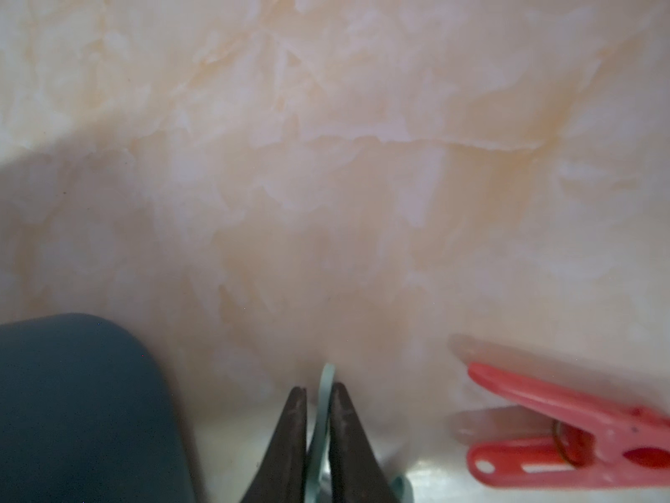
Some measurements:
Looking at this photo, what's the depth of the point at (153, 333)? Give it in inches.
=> about 4.4 in
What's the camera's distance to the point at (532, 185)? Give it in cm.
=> about 9.1 cm
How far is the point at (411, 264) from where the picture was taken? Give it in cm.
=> about 9.7 cm
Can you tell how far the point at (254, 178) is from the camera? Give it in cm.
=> about 10.5 cm
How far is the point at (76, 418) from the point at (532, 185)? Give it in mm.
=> about 142 mm
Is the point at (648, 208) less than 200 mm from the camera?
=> yes
